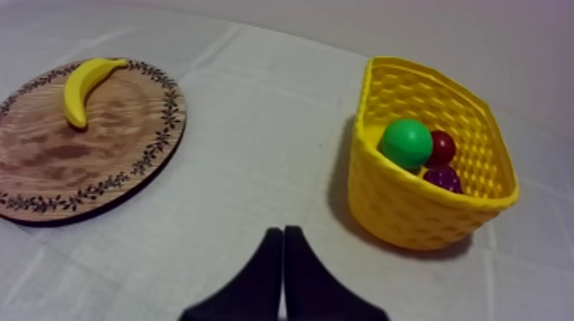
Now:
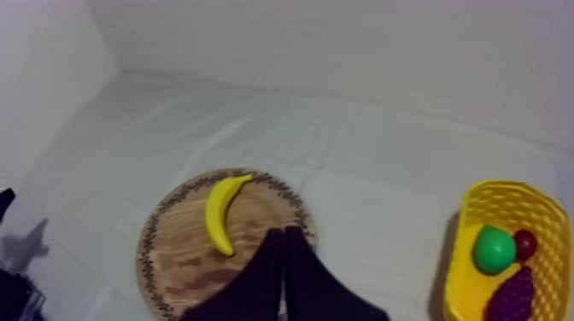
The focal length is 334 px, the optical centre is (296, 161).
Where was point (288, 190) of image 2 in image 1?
[163, 75]
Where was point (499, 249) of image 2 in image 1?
[413, 136]
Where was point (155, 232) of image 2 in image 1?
[7, 111]
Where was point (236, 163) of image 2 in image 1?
[112, 55]
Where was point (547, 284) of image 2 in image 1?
[477, 178]
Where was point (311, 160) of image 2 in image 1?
[193, 58]
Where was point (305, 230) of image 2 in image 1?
[174, 107]
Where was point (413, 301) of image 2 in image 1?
[307, 193]
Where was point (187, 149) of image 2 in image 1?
[66, 47]
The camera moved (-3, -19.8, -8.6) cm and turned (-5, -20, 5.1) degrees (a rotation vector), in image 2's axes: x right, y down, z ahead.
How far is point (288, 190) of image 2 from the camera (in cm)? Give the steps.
Match in image 1: (163, 75)
Lens distortion: too large to triangulate
Estimated depth ≈ 54.9 cm
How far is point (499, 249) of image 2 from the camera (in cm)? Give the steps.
Match in image 1: (413, 136)
Lens distortion: too large to triangulate
Estimated depth ≈ 38.0 cm
